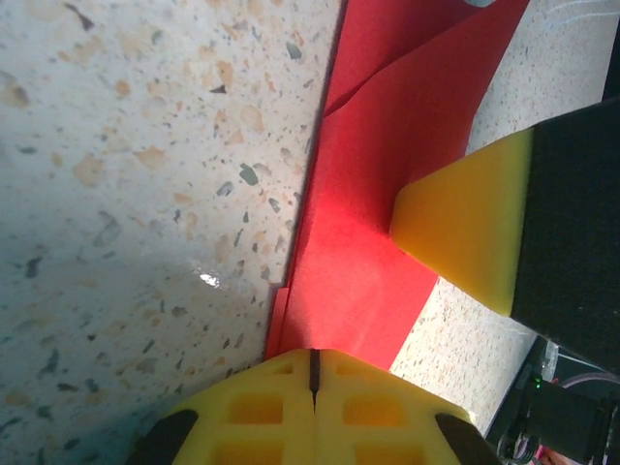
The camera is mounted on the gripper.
Distance from camera: which is greater, the spot at pixel column 257, row 447 or the spot at pixel column 398, row 155?
=> spot at pixel column 398, row 155
How far is the spot at pixel column 597, row 161 from where the picture was taken? Report lengths in mm. Digits only.
=> 62
what is distance of the spot at pixel column 201, row 364 to the camera
Report lengths in mm. Digits only.
=> 72
